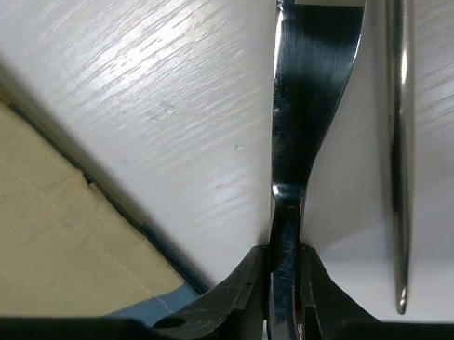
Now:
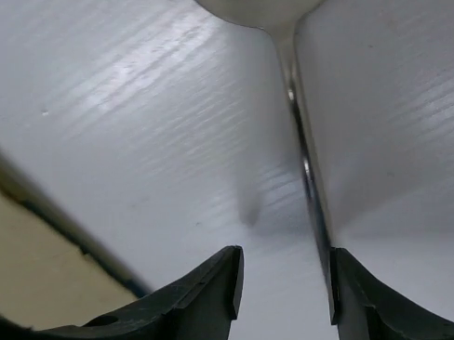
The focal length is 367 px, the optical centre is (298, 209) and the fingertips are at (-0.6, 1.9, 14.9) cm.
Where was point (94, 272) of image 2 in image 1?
[101, 207]
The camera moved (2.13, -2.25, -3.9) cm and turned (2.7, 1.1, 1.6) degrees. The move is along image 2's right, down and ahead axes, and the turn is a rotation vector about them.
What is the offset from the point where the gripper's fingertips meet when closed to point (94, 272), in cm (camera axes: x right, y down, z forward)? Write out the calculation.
In image 1: (101, 207)
Lens distortion: small
With the camera's turn undone = (101, 207) rotated by (-2.7, -1.1, -1.6) degrees = (92, 230)
Parallax in y = 230 - 272 = -42 px
Pixels from centre = 230 - 209 = 21 px
Depth = (focal length * move down - pixels from centre * move ahead) / parallax = (367 * (-2.25) - 21 * (-3.9)) / (-42) = (-825.75 - (-81.9)) / (-42) = -743.85 / (-42) = 17.7 cm
Right of the camera ~ -10.0 cm
Down from the camera ~ 3.1 cm
Offset = (right, down, depth) - fingertips = (-10.0, 3.1, 17.7) - (-0.6, 1.9, 14.9) = (-9.4, 1.2, 2.8) cm
Is that point where the fingertips would close? no
